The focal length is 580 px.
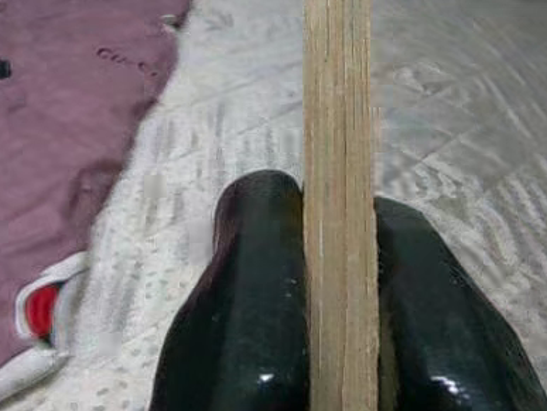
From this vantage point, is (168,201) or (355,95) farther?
(168,201)

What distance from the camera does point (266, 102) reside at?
0.84 m

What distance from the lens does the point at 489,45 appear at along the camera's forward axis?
1146mm

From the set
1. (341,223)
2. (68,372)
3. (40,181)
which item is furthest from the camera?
(40,181)

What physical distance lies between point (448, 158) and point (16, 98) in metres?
0.58

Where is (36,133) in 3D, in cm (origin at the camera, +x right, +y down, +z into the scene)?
(-27.5, -8.4, 66.6)

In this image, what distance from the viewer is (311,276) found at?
0.226 feet

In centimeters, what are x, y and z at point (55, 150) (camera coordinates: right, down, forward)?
(-24.3, -6.2, 64.4)

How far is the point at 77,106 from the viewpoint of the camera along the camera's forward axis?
0.72 m

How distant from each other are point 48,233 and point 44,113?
22.5cm

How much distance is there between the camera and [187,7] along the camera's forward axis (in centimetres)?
103.7

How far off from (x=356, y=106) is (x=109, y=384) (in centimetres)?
45.2

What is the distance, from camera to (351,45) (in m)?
0.08

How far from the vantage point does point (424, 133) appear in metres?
0.84

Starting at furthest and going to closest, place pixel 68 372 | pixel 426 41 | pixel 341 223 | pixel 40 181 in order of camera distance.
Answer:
pixel 426 41 > pixel 40 181 > pixel 68 372 > pixel 341 223

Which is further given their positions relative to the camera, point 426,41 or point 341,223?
point 426,41

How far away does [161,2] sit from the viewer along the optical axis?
39.17 inches

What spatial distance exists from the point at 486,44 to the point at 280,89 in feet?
1.73

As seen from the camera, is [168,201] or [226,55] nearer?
[168,201]

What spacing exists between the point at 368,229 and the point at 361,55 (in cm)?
2.6

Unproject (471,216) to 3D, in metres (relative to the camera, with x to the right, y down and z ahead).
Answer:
(0.242, 0.013, 0.702)

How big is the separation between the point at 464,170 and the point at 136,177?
0.43m

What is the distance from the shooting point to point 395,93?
91.8 cm
